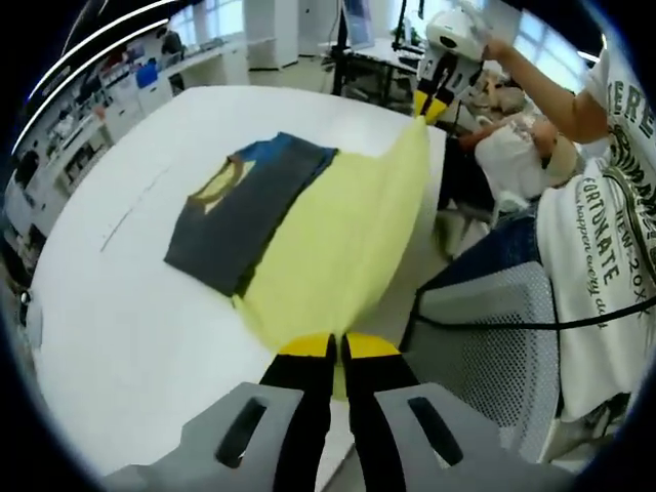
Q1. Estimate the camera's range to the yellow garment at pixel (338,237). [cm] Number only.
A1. 31.2

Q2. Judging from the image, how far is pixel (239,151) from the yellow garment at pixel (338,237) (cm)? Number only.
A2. 29.1

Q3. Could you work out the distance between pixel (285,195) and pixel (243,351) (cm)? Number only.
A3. 24.4

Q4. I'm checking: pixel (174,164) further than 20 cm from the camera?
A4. yep

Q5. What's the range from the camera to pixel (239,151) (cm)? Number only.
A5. 39.7

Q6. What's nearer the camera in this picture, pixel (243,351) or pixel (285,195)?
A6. pixel (243,351)

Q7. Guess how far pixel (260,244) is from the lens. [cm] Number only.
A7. 29.5

